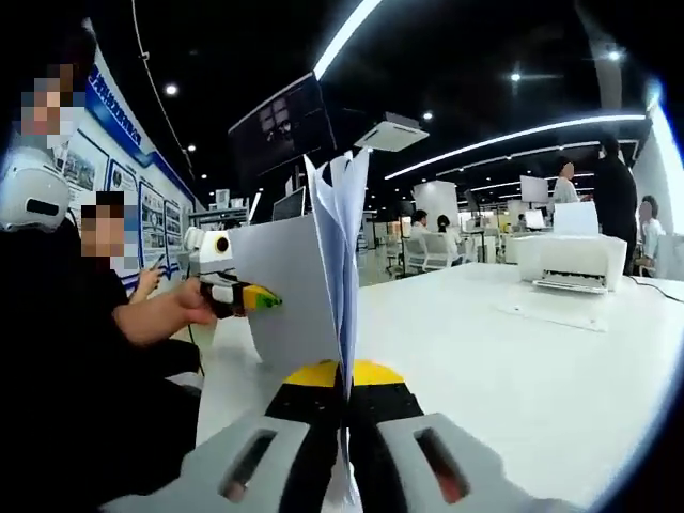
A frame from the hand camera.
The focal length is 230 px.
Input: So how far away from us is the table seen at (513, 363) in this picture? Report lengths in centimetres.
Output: I'd estimate 21.6 cm.
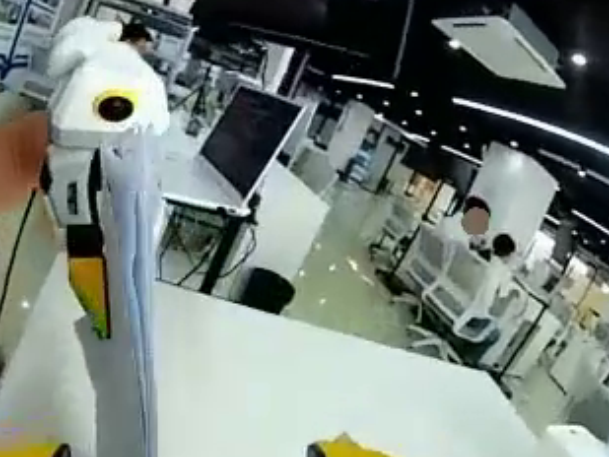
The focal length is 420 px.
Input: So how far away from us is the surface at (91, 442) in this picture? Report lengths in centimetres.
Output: I'd estimate 33.1 cm.
